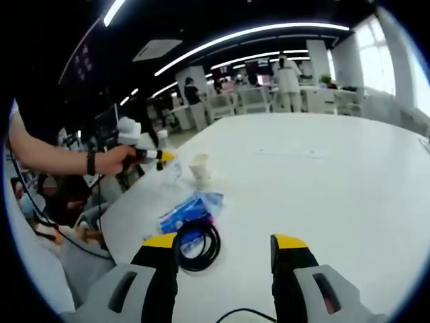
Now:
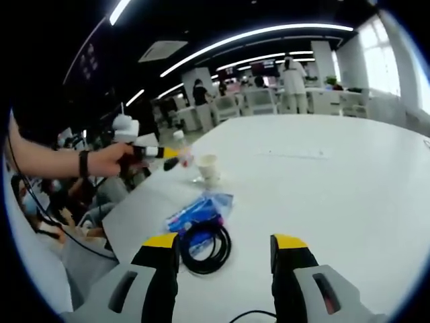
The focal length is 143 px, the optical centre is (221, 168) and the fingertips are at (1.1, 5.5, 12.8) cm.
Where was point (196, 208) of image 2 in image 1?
[187, 207]
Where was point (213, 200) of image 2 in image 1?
[204, 199]
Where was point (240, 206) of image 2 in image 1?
[232, 205]
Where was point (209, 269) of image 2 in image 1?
[200, 266]
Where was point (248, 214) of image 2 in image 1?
[239, 213]
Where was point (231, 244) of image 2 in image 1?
[220, 242]
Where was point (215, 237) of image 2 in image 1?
[205, 235]
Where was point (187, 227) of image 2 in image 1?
[179, 226]
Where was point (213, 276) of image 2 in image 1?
[204, 273]
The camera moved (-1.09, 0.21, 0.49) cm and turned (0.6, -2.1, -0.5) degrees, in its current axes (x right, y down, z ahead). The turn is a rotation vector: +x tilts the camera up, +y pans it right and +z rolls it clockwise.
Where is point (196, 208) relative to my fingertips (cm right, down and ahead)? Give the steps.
Same point in image 1: (187, 207)
Lens distortion: small
Corrected for the turn = (187, 207) rotated by (-0.6, 2.1, 0.5) degrees = (192, 208)
Disparity in x = 192 - 196 = -4 px, too small to triangulate
Depth by eye ≈ 32.8 cm
Right of the camera ≈ -6.1 cm
Down from the camera ≈ 9.6 cm
Offset = (right, down, depth) - fingertips = (-6.1, 9.6, 32.8) - (1.1, 5.5, 12.8) = (-7.2, 4.1, 20.0) cm
Would the fingertips close on that exact spot? no
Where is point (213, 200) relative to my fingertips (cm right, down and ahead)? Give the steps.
Same point in image 1: (204, 199)
Lens distortion: small
Corrected for the turn = (204, 199) rotated by (-0.6, 2.1, 0.5) degrees = (209, 200)
Disparity in x = 209 - 213 = -4 px, too small to triangulate
Depth by eye ≈ 32.5 cm
Right of the camera = (x - centre x) * depth / focal length = (213 - 221) * 32.5 / 143 = -1.8 cm
Down from the camera = (y - centre y) * depth / focal length = (200 - 168) * 32.5 / 143 = 7.3 cm
Offset = (right, down, depth) - fingertips = (-1.8, 7.3, 32.5) - (1.1, 5.5, 12.8) = (-2.9, 1.8, 19.7) cm
Would the fingertips close on that exact spot? no
